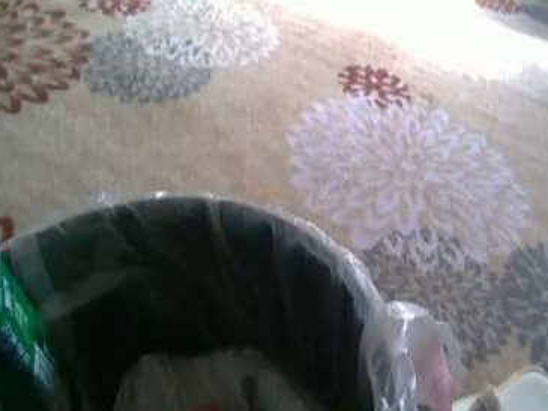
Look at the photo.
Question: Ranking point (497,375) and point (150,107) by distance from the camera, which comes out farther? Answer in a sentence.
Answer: Ranking point (497,375) and point (150,107) by depth, the farther comes out as point (150,107).

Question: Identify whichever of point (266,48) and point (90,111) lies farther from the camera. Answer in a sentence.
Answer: When point (266,48) and point (90,111) are compared by camera distance, the farther is point (266,48).

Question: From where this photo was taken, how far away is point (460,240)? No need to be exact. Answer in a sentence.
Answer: Point (460,240) appears at a camera distance of 0.95 metres.

